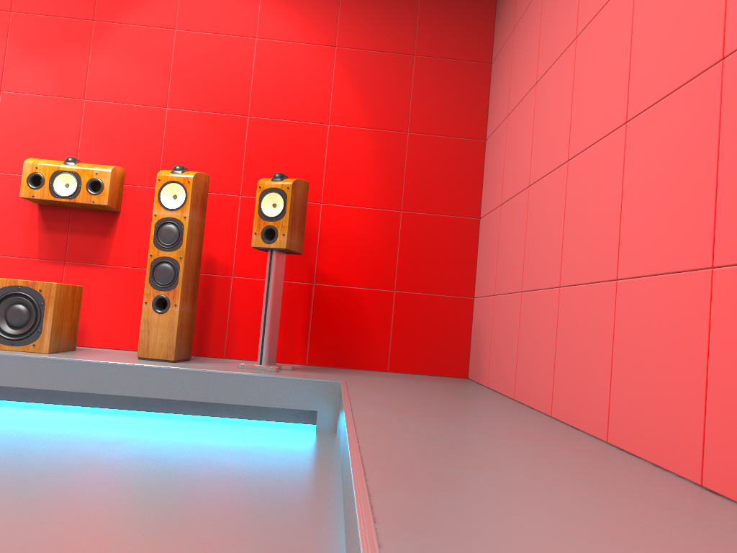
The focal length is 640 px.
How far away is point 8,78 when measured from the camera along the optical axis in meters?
3.89

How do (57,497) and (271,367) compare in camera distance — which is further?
(271,367)

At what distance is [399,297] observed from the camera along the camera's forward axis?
155 inches

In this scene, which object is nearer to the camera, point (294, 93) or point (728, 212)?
point (728, 212)

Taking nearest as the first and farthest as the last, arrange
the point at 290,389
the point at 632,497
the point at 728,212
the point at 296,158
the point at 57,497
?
the point at 632,497, the point at 728,212, the point at 57,497, the point at 290,389, the point at 296,158

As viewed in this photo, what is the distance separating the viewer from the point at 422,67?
404 centimetres

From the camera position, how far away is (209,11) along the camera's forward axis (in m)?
3.99

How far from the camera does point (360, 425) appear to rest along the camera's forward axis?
1.89 meters

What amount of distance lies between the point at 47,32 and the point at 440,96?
246 centimetres

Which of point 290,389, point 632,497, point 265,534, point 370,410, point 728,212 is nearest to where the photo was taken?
point 632,497

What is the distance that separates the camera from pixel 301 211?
138 inches

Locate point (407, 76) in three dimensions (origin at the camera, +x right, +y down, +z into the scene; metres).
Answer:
(0.24, -1.26, 4.03)

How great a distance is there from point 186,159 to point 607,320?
9.22 ft

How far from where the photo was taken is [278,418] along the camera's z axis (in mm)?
3279

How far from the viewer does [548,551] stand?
3.06 ft

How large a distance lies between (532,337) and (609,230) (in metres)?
0.80

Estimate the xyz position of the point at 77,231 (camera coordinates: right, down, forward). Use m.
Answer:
(-1.76, -0.27, 3.86)

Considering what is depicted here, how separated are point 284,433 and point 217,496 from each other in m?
1.09

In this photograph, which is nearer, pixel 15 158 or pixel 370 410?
pixel 370 410

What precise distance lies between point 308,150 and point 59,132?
1.52 m

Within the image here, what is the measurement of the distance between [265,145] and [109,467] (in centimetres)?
235

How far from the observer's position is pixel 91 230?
3.86m

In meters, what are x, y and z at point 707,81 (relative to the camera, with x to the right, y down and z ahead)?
(0.84, -0.48, 1.58)
